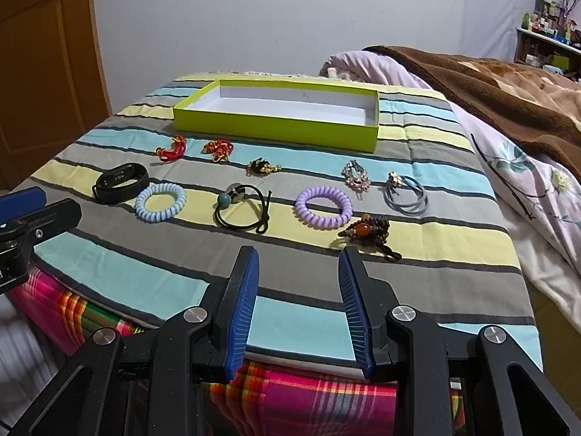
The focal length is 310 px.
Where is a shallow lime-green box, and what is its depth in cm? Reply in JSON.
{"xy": [355, 107], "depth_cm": 48.2}
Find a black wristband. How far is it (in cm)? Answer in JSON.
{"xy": [107, 191], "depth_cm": 27.5}
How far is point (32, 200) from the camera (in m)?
0.17
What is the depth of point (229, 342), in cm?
7.0
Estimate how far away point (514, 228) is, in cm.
41.0
